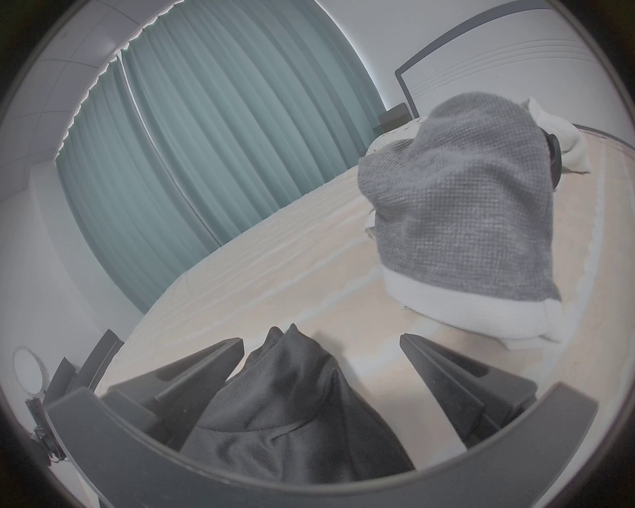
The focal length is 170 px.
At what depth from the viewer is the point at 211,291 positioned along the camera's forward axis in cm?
39.4

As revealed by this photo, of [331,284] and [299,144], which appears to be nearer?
[331,284]

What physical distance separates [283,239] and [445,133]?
1.252 feet

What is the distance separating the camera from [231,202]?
1203 millimetres

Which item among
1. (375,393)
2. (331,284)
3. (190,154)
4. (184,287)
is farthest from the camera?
(190,154)

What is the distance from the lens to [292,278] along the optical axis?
24.6 cm

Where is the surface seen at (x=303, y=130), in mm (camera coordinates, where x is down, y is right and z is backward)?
(-889, -98, -1074)

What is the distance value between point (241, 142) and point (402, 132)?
104.9cm

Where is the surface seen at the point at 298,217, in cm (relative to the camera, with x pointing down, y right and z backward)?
(-11.7, -6.0, -54.6)

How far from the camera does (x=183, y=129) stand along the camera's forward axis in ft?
2.94

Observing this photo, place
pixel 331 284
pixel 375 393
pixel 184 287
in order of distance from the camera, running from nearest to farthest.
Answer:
1. pixel 375 393
2. pixel 331 284
3. pixel 184 287

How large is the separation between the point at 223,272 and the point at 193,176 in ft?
3.60

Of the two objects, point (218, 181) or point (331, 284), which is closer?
point (331, 284)

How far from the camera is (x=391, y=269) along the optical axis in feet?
0.44

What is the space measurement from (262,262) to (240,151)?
110.7 centimetres

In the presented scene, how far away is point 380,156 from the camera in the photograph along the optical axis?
0.15 metres

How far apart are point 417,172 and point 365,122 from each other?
1447 millimetres

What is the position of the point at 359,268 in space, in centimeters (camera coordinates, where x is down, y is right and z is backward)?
(1.6, 4.9, -19.2)

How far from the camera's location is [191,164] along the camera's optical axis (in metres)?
1.03

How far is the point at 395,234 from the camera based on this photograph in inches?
5.12

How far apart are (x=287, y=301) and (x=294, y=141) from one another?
1248 millimetres

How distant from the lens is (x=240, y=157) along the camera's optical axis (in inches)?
42.54
